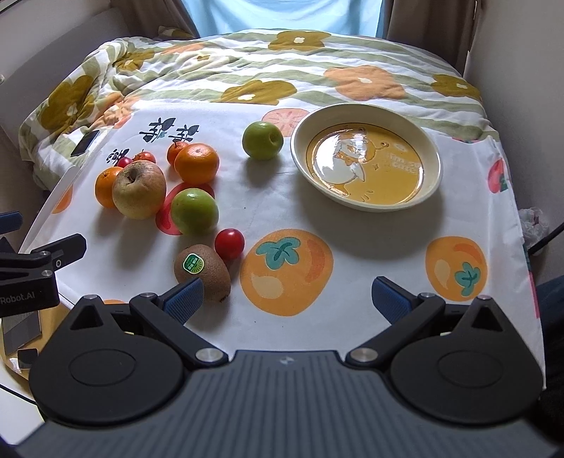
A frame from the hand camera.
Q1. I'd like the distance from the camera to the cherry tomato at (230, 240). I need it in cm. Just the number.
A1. 26.2

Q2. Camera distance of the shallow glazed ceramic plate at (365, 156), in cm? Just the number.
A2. 34.2

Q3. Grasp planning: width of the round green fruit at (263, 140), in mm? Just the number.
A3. 53

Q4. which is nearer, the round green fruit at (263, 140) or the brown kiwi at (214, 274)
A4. brown kiwi

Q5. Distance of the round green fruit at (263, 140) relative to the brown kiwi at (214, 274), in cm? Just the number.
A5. 17.8

